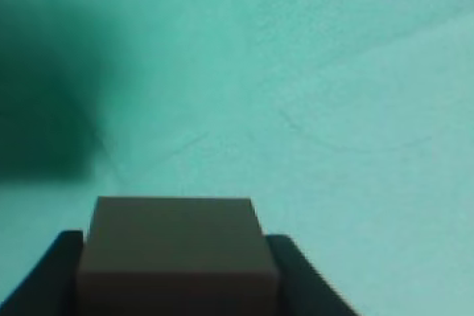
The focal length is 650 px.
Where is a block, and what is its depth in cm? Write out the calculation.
Pixel: (177, 276)
Edge pixels: (78, 312), (275, 312)
Span in pixels = 275 - 78 = 197 px
Physical span: about 2.9 cm
Depth = focal length * physical span / span in pixels = 650 * 2.9 / 197 = 9.6 cm
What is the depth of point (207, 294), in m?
0.097
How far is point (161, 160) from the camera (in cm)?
17.7
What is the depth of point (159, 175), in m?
0.178
